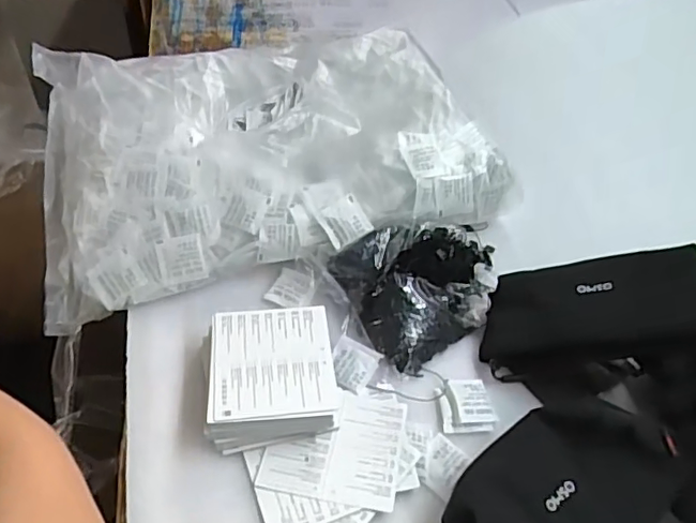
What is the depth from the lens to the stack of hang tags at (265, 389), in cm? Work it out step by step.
Edges: (266, 309), (265, 445)
Actual size across the view ≈ 10.6 cm
Size in pixels = √((266 − 265)² + (445 − 309)²) = 136 px
Focal length ≈ 600 px
Distance = focal length × actual size ÷ size in pixels = 600 × 10.6 ÷ 136 = 46.8 cm
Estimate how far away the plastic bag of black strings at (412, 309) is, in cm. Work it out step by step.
Edges: (361, 324), (492, 246)
Actual size across the view ≈ 13.6 cm
Size in pixels = √((492 − 361)² + (324 − 246)²) = 152 px
Distance = focal length × actual size ÷ size in pixels = 600 × 13.6 ÷ 152 = 53.7 cm
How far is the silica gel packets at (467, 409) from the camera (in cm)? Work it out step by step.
Edges: (438, 406), (493, 406)
Actual size across the view ≈ 4.4 cm
Size in pixels = 493 − 438 = 55 px
Distance = focal length × actual size ÷ size in pixels = 600 × 4.4 ÷ 55 = 48.0 cm
